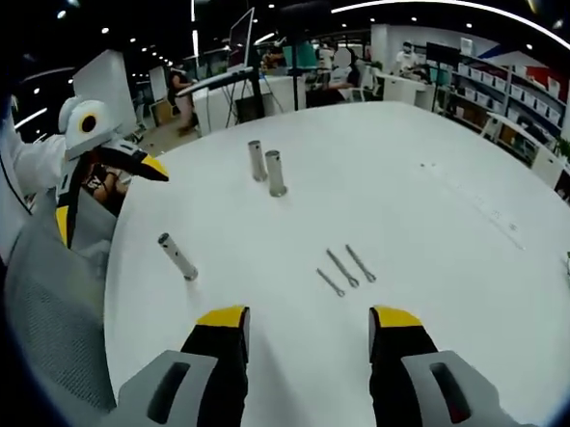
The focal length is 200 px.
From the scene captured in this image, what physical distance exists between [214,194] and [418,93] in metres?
3.91

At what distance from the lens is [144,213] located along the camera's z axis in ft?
1.03

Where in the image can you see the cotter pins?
[342,269]

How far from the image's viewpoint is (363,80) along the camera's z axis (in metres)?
2.49

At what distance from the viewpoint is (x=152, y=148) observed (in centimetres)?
309.0

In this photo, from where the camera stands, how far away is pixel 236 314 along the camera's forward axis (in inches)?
3.76

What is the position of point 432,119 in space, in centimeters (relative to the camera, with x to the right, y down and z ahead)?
(58.1, -38.7, 59.8)

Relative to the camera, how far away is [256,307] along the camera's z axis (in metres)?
0.17

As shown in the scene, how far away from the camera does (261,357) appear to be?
0.455 feet

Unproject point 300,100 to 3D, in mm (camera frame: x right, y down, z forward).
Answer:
(149, -1220, 1972)

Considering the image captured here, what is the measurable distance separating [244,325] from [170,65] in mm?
4931

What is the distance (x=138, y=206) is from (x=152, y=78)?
5482mm

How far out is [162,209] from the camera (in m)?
0.31

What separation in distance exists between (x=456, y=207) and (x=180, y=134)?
4129 millimetres

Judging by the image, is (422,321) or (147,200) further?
(147,200)

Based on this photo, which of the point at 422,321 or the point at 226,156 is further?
the point at 226,156

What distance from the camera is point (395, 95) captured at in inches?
100.97

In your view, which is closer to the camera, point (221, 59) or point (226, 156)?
point (226, 156)
